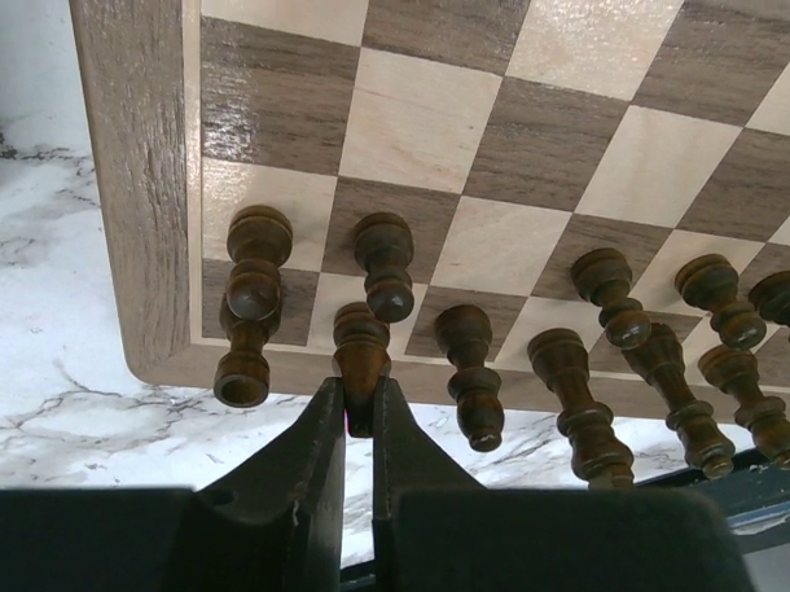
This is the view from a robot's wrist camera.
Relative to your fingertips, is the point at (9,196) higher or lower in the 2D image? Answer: higher
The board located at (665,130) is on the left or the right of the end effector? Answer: right
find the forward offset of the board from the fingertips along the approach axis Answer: roughly 3.5 cm
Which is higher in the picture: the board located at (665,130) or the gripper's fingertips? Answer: the board located at (665,130)
